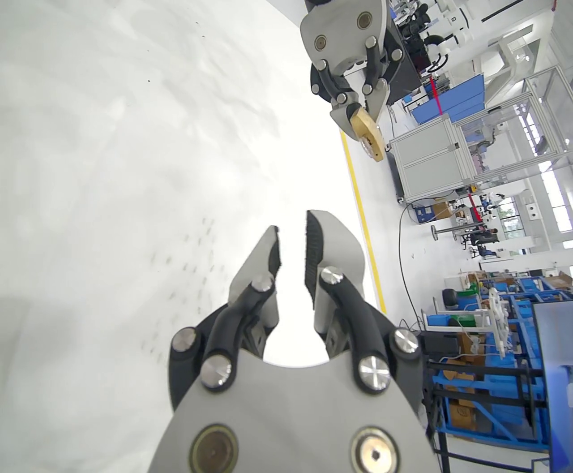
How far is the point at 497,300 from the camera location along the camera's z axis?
2.328m

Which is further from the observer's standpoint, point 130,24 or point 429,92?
point 429,92

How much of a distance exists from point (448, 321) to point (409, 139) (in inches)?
99.38

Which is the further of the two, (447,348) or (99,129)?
(447,348)

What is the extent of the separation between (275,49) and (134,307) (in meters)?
0.520

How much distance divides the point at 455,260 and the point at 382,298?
460.7 centimetres

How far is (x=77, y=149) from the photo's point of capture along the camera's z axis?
0.172 meters

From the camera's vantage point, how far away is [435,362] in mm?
1896

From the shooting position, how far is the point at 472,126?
2.525 metres

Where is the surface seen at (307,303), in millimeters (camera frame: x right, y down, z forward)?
(27, 116, 319)

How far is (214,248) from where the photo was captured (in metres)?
0.239

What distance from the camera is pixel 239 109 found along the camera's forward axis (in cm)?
32.0

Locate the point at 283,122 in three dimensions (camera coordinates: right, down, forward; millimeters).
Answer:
(-11, -191, 390)

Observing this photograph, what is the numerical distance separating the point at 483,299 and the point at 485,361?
3212 mm

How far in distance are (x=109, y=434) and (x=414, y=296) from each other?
312.6 cm

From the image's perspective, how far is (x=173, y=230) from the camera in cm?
21.3

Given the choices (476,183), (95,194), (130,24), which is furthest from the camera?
(476,183)

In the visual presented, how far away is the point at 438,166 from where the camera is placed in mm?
2731

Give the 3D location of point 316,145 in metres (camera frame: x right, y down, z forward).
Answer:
(0.058, -0.172, 0.452)

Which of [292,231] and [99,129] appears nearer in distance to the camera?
[99,129]

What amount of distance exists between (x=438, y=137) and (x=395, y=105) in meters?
2.863

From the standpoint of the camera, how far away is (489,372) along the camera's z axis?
158.7cm

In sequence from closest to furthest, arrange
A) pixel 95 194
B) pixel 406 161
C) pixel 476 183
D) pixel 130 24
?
pixel 95 194 < pixel 130 24 < pixel 476 183 < pixel 406 161
